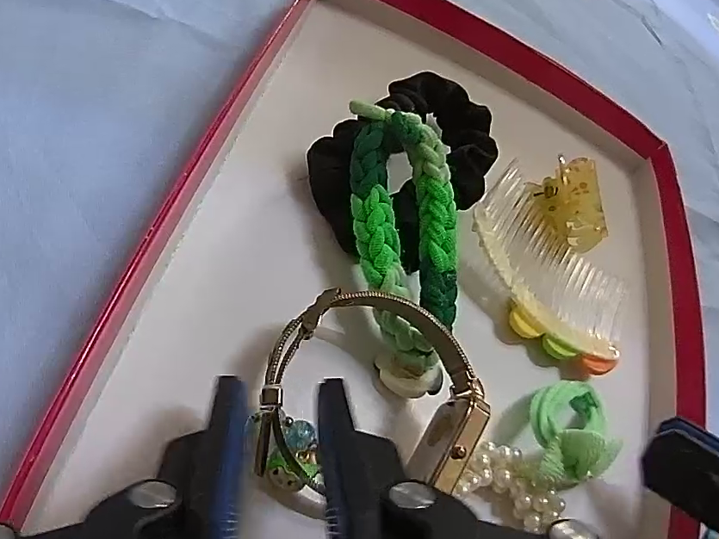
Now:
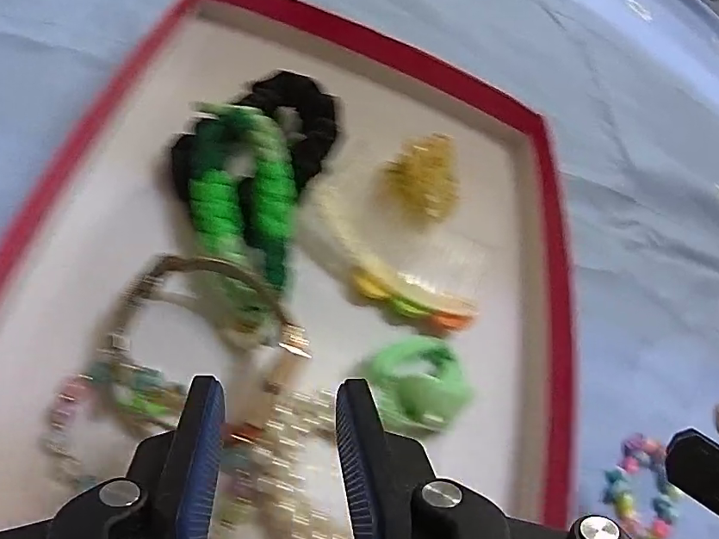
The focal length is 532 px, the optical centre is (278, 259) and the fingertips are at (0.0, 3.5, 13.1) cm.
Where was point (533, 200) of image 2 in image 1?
[658, 231]
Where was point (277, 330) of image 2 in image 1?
[452, 380]
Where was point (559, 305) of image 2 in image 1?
[689, 349]
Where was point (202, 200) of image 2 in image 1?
[365, 220]
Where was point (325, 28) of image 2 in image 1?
[455, 26]
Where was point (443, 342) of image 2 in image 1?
[588, 387]
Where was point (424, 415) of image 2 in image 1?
[584, 471]
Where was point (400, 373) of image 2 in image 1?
[558, 424]
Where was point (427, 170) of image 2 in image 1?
[574, 196]
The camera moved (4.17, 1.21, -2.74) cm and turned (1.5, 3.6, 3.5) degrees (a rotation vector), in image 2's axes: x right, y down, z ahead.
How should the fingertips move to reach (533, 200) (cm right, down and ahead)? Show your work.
In image 1: (658, 231)
Lens distortion: too large to triangulate
Depth by eye ≈ 26.0 cm
Right of the camera ≈ 13.7 cm
Down from the camera ≈ -3.2 cm
Offset = (right, down, depth) - fingertips = (13.7, -3.2, 26.0) - (0.0, 3.5, 13.1) = (13.7, -6.7, 12.9) cm
Between the fingers? no
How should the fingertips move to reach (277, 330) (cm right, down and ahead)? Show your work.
In image 1: (452, 380)
Lens distortion: small
Without the rotation = (452, 380) rotated by (-1.5, -3.6, -3.5) degrees = (424, 383)
Shift in x = 424 - 277 = 147 px
Pixels from centre = 424 - 278 = 146 px
Depth = (focal length × move right - pixels from centre × move ahead) / shift = (532 × 4.17 - 146 × (-2.74)) / 147 = (2218.44 - (-400.04)) / 147 = 2618.48 / 147 = 17.8 cm
Right of the camera = (x - centre x) × depth / focal length = (277 - 278) × 17.8 / 532 = 0.0 cm
Down from the camera = (y - centre y) × depth / focal length = (330 - 259) × 17.8 / 532 = 2.4 cm
Offset = (right, down, depth) - fingertips = (0.0, 2.4, 17.8) - (0.0, 3.5, 13.1) = (0.0, -1.1, 4.7) cm
Between the fingers? no
